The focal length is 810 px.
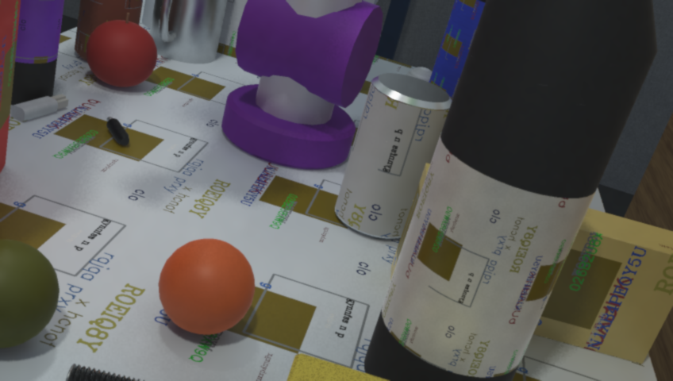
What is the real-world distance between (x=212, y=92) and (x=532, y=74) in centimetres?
53.0

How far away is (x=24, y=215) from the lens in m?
0.551

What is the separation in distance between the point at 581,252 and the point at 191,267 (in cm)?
26.8

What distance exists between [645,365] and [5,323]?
1.427ft

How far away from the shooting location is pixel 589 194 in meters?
0.416

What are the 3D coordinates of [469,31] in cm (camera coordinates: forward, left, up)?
(88.2, -14.5, 17.4)

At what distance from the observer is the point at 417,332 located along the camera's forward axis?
1.473 feet

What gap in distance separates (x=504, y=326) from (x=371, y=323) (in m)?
0.127

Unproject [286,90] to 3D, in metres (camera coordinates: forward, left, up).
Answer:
(0.729, 0.045, 0.091)

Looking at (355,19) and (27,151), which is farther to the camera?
(355,19)

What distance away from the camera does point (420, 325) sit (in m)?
0.446

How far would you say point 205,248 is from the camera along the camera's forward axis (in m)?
0.465

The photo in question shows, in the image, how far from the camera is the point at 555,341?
1.914 feet

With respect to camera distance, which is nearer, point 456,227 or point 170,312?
point 456,227

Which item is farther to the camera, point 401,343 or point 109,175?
point 109,175

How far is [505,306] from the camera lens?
429 mm

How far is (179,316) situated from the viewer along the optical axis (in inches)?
18.12
